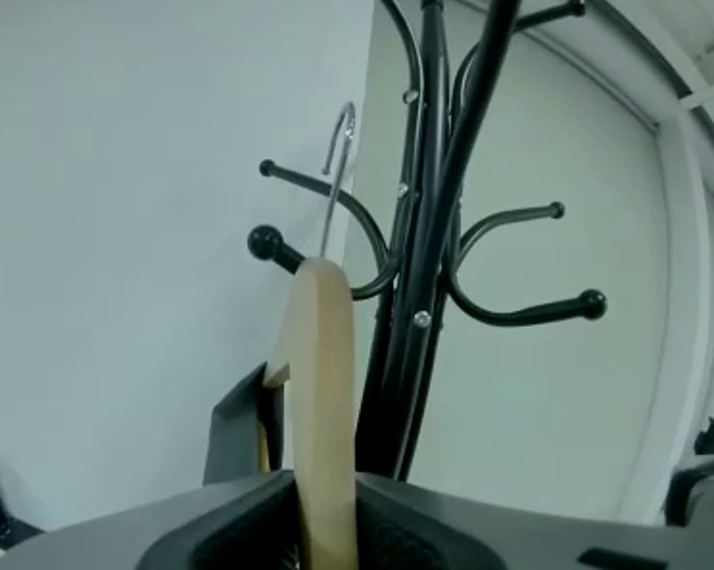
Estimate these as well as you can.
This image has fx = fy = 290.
> Is point (x=229, y=96) more distant from the camera than 1000 millimeters? (Y/N)
N
> Depth of point (x=436, y=183) from the viewer? No need to be exact.
Point (x=436, y=183) sits about 225 millimeters away.
> I need to know which of point (x=546, y=392) and point (x=212, y=260) is farther from the camera.
Point (x=546, y=392) lies farther out.
